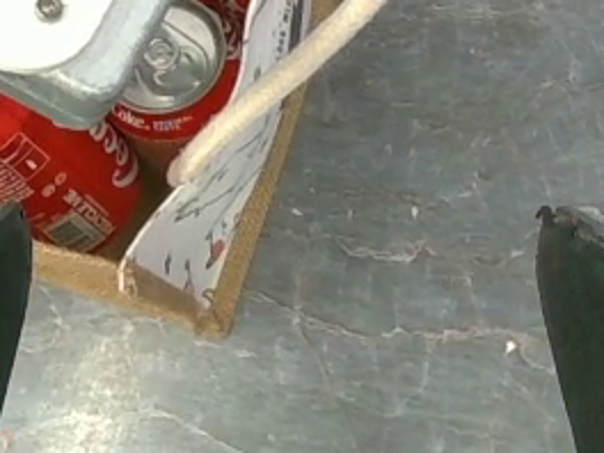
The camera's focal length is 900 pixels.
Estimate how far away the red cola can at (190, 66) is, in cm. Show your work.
Physical size ≈ 6.3 cm
Edges: (139, 150), (218, 21)
Apparent size = √((218 - 139)² + (150 - 21)²) = 151 px
Distance = focal length · physical size / apparent size = 900 · 6.3 / 151 = 37.5 cm
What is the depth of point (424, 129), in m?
0.46
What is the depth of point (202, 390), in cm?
43.7
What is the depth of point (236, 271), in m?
0.45
